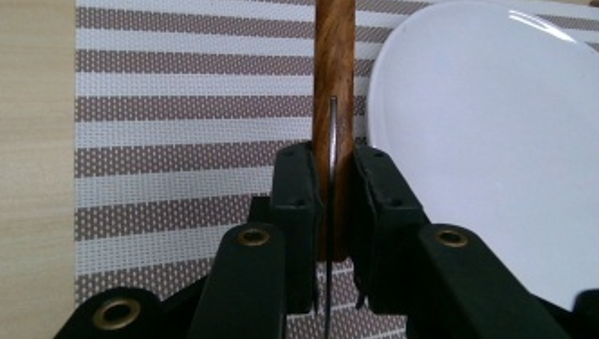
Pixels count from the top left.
Operator: Is it point x=549, y=103 or point x=0, y=78 that's closer to the camera? Tell me briefly.
Robot: Between point x=549, y=103 and point x=0, y=78, the one closer to the camera is point x=0, y=78.
Operator: Point x=585, y=249 closer than 330 millimeters to the lens?
Robot: Yes.
Operator: Does point x=385, y=107 appear closer to the camera than point x=26, y=103 in this picture?
Robot: No.
Operator: Estimate the real-world distance between point x=91, y=208 and point x=26, y=103. (in millimetres) Tell me briefly.
Robot: Measured in 3D, the distance from point x=91, y=208 to point x=26, y=103 is 48 millimeters.
Operator: I want to know how far point x=91, y=208 is from the camera. (in millimetres) Tell me briefly.
Robot: The camera sees point x=91, y=208 at a depth of 135 millimeters.
Operator: What distance is point x=62, y=190 from the camera at in millimetres? Tell me briefly.
Robot: Point x=62, y=190 is at a depth of 135 millimeters.
Operator: Tell me how far it is between point x=62, y=190 and point x=585, y=249. (in millimetres) Tell me briefly.
Robot: Point x=62, y=190 and point x=585, y=249 sit about 227 millimeters from each other.
